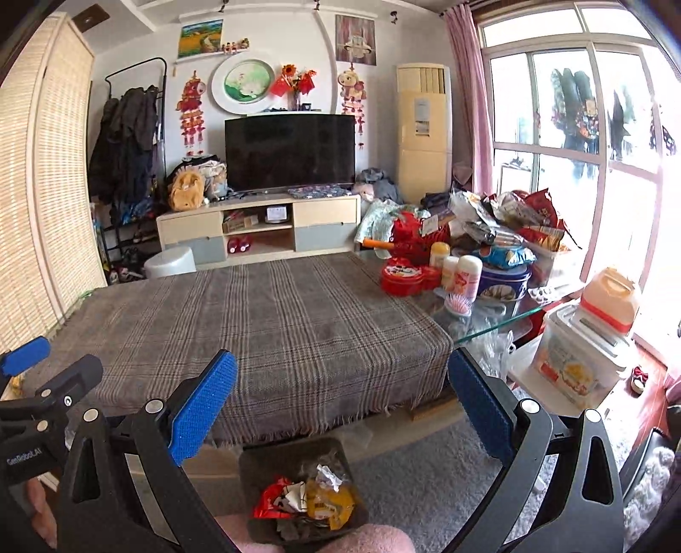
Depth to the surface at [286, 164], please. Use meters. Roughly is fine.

1.96 m.

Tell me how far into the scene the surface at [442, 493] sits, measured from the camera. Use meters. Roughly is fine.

0.46 m.

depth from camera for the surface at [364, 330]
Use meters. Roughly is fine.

0.48 m.

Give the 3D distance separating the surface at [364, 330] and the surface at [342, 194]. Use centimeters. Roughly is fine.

149 cm.

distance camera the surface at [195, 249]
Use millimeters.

1634 mm.

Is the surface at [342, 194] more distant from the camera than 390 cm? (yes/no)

No.

